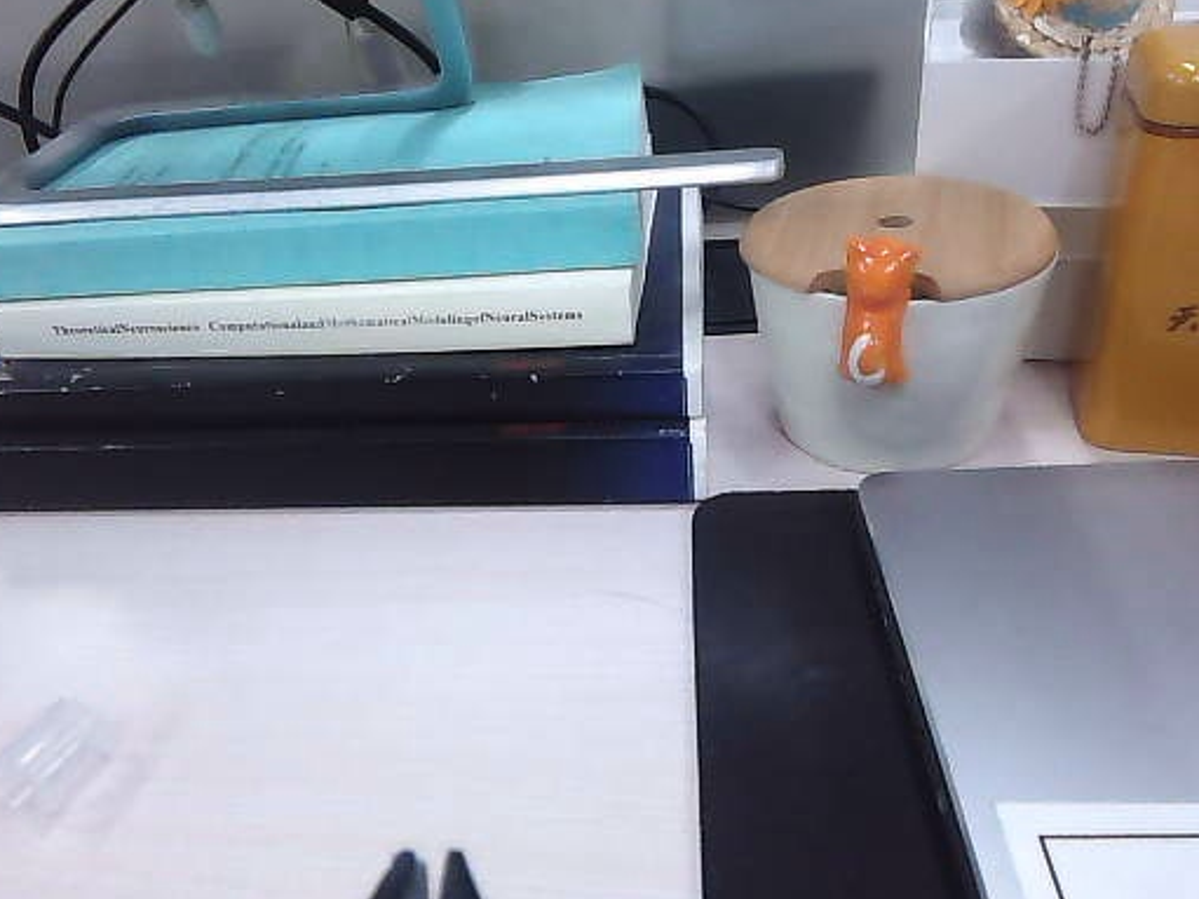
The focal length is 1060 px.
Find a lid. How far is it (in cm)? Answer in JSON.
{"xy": [984, 240], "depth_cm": 35.7}
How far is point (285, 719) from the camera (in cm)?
31.2
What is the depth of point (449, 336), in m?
0.395
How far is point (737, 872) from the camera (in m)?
0.251
